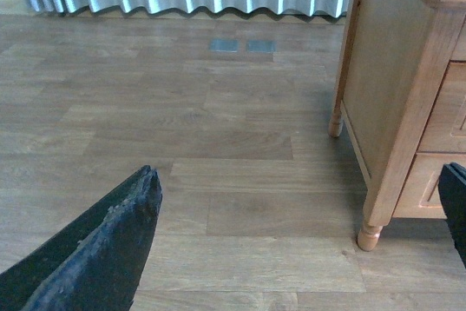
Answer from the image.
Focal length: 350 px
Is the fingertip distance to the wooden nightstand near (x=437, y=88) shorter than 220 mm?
no
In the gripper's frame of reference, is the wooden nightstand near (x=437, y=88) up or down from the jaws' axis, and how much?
134 mm down
